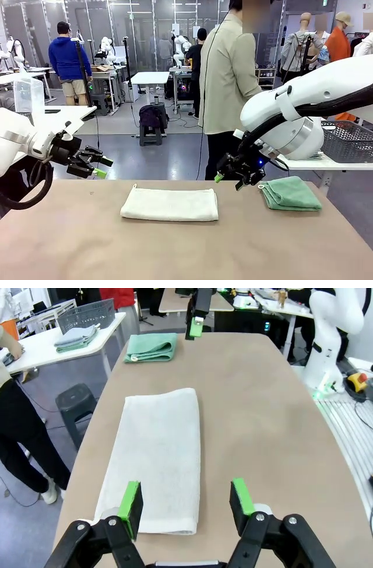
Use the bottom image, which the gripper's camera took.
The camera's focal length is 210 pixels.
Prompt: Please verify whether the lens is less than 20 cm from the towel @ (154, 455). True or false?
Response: false

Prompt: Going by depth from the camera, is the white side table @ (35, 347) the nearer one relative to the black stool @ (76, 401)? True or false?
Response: true

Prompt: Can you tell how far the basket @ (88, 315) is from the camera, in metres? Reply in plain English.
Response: The camera is separated from the basket @ (88, 315) by 0.907 m.

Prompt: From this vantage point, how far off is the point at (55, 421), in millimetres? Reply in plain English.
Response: From the viewpoint of this photo, the point at (55, 421) is 1834 mm away.

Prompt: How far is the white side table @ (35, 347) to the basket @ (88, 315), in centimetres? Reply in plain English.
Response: A straight line from the white side table @ (35, 347) to the basket @ (88, 315) would be 41.1 cm long.

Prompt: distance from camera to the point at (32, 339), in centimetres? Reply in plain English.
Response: The point at (32, 339) appears at a camera distance of 110.9 cm.

